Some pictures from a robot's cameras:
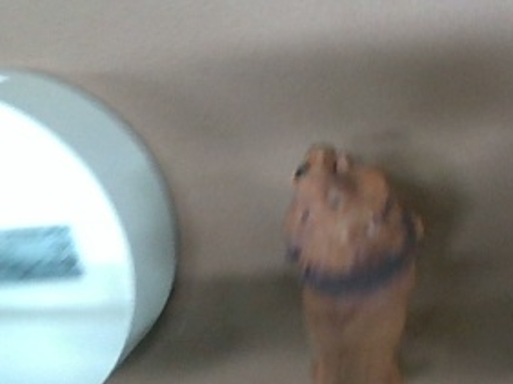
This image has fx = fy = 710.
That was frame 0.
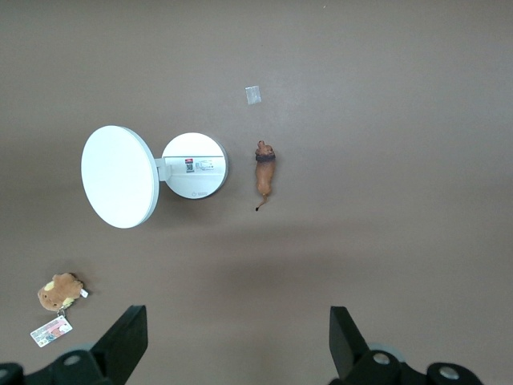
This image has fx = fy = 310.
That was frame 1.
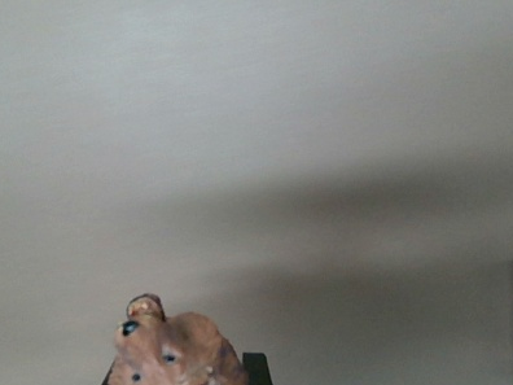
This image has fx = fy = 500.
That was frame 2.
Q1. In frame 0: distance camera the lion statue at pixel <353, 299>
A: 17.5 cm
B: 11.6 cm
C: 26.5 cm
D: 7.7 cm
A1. A: 17.5 cm

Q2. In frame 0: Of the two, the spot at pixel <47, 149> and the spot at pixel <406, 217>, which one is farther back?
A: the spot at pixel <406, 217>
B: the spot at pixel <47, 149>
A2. B: the spot at pixel <47, 149>

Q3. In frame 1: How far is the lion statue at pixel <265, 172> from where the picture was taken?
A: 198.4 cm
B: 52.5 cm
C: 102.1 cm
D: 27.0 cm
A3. B: 52.5 cm

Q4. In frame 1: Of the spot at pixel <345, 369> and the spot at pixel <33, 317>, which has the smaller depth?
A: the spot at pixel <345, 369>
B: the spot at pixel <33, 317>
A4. A: the spot at pixel <345, 369>

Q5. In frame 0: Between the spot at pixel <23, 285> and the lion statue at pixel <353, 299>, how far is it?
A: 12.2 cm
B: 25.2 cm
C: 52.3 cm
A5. A: 12.2 cm

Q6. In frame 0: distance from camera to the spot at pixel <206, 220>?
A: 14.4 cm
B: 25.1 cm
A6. B: 25.1 cm

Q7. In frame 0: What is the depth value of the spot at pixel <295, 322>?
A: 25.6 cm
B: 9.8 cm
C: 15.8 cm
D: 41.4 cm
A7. A: 25.6 cm

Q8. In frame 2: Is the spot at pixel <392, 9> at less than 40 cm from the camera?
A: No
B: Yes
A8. B: Yes

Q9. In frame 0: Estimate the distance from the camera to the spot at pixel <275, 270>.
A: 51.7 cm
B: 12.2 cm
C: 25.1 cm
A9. C: 25.1 cm

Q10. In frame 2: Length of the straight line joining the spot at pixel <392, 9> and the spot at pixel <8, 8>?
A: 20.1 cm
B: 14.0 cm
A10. A: 20.1 cm

